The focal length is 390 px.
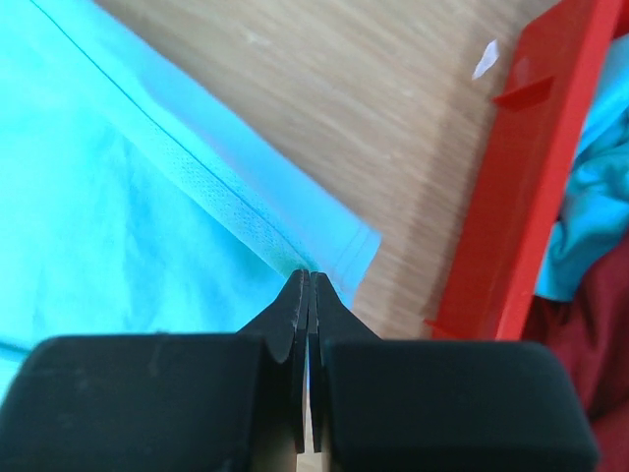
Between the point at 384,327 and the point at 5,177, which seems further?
the point at 384,327

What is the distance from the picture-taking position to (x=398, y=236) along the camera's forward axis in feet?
0.787

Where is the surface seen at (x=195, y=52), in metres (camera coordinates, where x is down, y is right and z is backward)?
(-0.098, -0.065, -0.205)

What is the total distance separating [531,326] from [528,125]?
0.363 ft

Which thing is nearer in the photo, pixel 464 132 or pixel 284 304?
pixel 284 304

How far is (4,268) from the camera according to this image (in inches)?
7.37

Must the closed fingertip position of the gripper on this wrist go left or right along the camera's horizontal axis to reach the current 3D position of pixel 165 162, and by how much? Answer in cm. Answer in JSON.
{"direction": "left", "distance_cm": 6.8}

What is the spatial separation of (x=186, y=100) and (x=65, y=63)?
5.6 centimetres

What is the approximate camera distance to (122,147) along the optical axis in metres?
0.192

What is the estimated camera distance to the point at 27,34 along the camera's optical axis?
0.577 feet

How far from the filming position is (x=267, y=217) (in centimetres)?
18.0

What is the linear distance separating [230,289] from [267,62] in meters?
0.128

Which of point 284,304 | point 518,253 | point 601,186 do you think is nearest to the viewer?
point 284,304

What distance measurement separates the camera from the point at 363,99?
0.751 ft

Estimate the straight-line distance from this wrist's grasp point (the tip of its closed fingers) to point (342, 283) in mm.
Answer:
57

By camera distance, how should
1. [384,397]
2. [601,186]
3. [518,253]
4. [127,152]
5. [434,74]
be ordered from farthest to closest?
1. [434,74]
2. [601,186]
3. [127,152]
4. [518,253]
5. [384,397]

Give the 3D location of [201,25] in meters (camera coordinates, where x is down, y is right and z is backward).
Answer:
(-0.113, -0.061, -0.205)

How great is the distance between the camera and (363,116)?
230 millimetres

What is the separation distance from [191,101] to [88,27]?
54 millimetres

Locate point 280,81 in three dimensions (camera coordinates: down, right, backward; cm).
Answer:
(-8.7, -2.0, -21.6)

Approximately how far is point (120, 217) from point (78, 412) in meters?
0.186

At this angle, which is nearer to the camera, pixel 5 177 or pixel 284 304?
pixel 284 304

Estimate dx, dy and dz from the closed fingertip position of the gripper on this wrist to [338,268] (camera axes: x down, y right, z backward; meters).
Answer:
(0.000, 0.015, -0.054)

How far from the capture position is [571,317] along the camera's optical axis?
19.3 cm

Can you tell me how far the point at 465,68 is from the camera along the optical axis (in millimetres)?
244

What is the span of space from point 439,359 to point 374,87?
0.727ft

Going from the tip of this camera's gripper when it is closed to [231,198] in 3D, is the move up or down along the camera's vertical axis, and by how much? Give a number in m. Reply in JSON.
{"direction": "up", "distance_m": 0.035}
